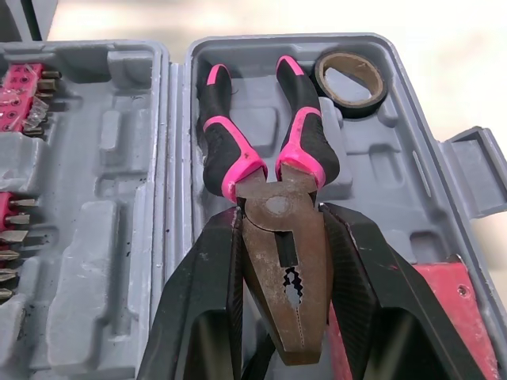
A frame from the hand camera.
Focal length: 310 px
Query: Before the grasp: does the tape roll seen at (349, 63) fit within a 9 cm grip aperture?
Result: yes
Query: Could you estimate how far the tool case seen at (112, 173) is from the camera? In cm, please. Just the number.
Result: 14.6
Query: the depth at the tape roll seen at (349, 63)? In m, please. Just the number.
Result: 0.179
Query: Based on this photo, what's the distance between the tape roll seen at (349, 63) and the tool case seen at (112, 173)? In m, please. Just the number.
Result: 0.143
